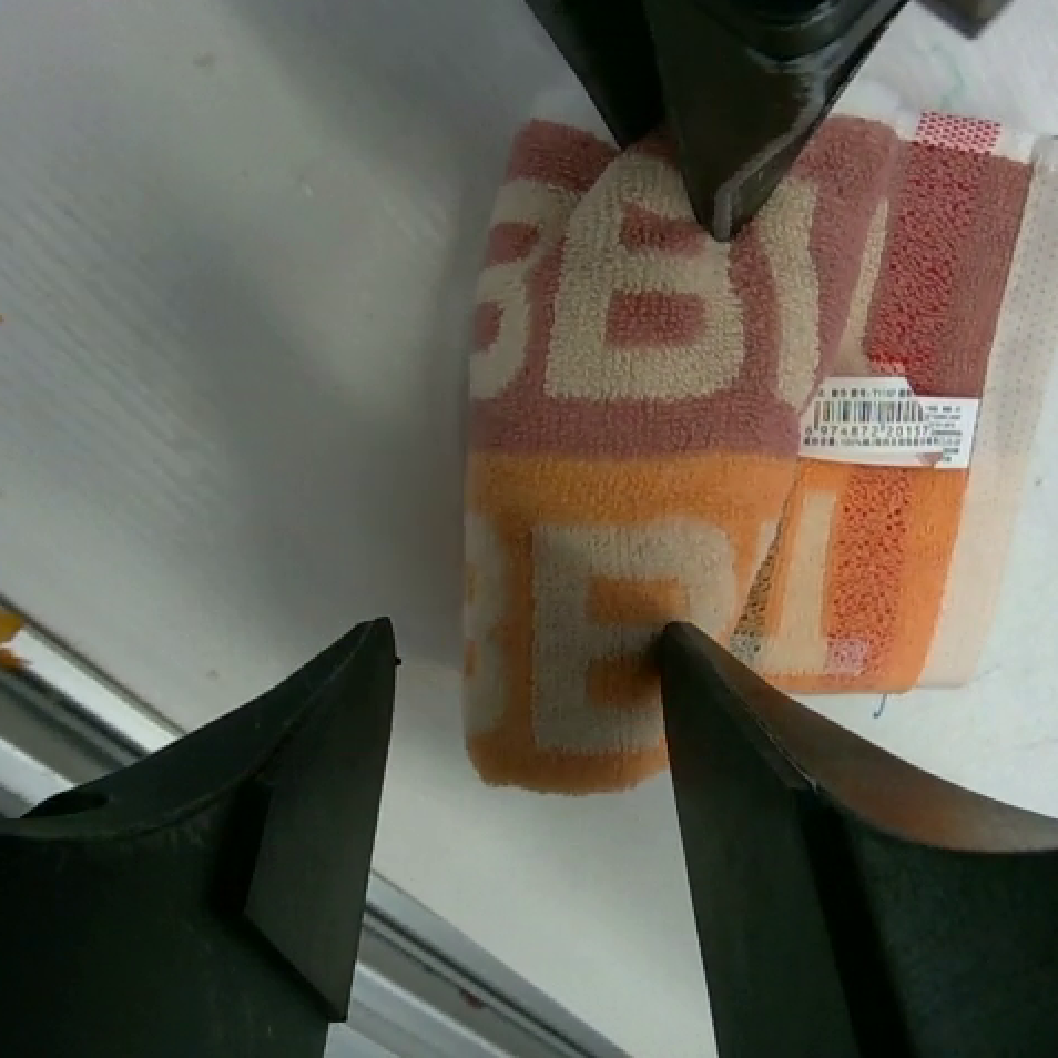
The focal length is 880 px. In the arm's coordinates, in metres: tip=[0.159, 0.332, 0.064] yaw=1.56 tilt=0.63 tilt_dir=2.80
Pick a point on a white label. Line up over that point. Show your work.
White label: at (859, 420)
Where the gripper would land: (521, 635)
Error right in the picture ≈ 0.077 m
Error up in the picture ≈ 0.032 m
Picture right, in the arm's axes = (cos(yaw), sin(yaw)) = (cos(1.56), sin(1.56)) = (0.011, 1.000)
Picture up, in the arm's axes = (-sin(yaw), cos(yaw)) = (-1.000, 0.011)
Move = error right * picture right + error up * picture up = 0.077 * (0.011, 1.000) + 0.032 * (-1.000, 0.011) = (-0.031, 0.077) m
Target = tip + move = (0.159, 0.332) + (-0.031, 0.077) = (0.128, 0.409) m
Length of the move = sqrt((-0.031)^2 + 0.077^2) = 0.083 m
Already lined up (within 0.02 m)? 0.083 >= 0.02, so no
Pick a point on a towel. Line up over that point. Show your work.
Towel: at (653, 358)
Where the gripper would land: (521, 635)
Error right in the picture ≈ 0.021 m
Error up in the picture ≈ 0.047 m
Picture right, in the arm's axes = (cos(yaw), sin(yaw)) = (cos(1.56), sin(1.56)) = (0.011, 1.000)
Picture up, in the arm's axes = (-sin(yaw), cos(yaw)) = (-1.000, 0.011)
Move = error right * picture right + error up * picture up = 0.021 * (0.011, 1.000) + 0.047 * (-1.000, 0.011) = (-0.047, 0.022) m
Target = tip + move = (0.159, 0.332) + (-0.047, 0.022) = (0.112, 0.354) m
Length of the move = sqrt((-0.047)^2 + 0.022^2) = 0.052 m
Already lined up (within 0.02 m)? 0.052 >= 0.02, so no
